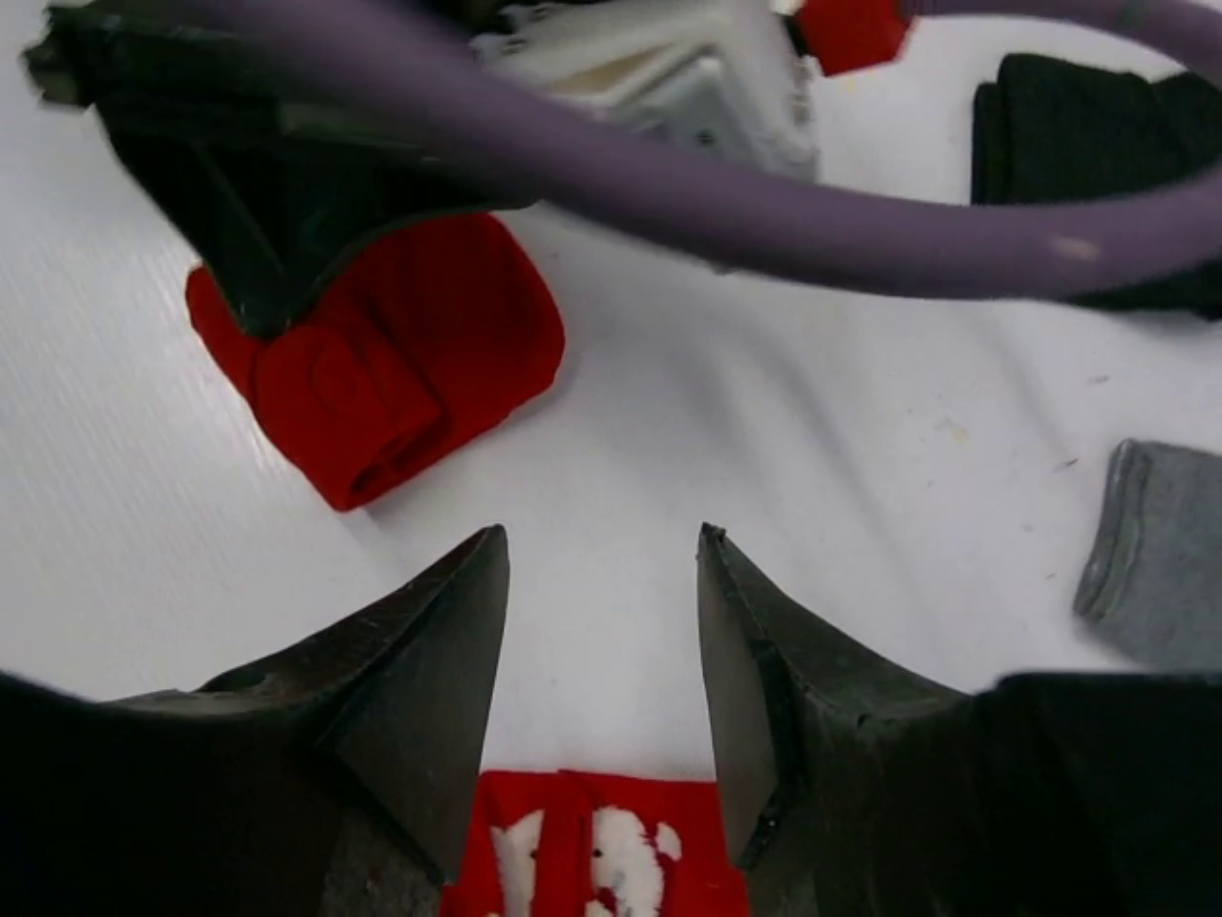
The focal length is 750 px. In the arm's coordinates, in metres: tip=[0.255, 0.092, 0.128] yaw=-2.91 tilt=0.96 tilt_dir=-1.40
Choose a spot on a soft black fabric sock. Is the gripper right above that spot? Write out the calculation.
Soft black fabric sock: pixel (1066, 132)
Going straight down, the gripper lands at: (585, 534)
Gap right in the picture ≈ 0.182 m
Gap up in the picture ≈ 0.152 m
Picture right, in the arm's axes = (cos(yaw), sin(yaw)) = (cos(-2.91), sin(-2.91)) = (-0.973, -0.230)
Picture up, in the arm's axes = (-sin(yaw), cos(yaw)) = (0.230, -0.973)
Move = gap right × picture right + gap up × picture up = 0.182 × (-0.973, -0.230) + 0.152 × (0.230, -0.973) = (-0.142, -0.190) m
New position = tip + move = (0.255, 0.092) + (-0.142, -0.190) = (0.113, -0.098) m
Length of the move = √((-0.142)² + (-0.190)²) = 0.237 m
Lined up (within 0.02 m)? 0.237 ≥ 0.02, so no
